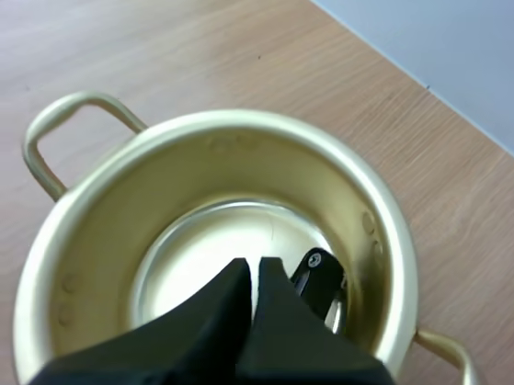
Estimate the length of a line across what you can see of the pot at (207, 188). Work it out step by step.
Real span ≈ 16.0 cm
Opposite edges: (36, 238), (411, 244)
Span in the image = √((411 - 36)² + (244 - 238)²) = 375 px
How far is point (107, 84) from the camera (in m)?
0.299
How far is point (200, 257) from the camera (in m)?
0.209
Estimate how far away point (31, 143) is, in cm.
15.5
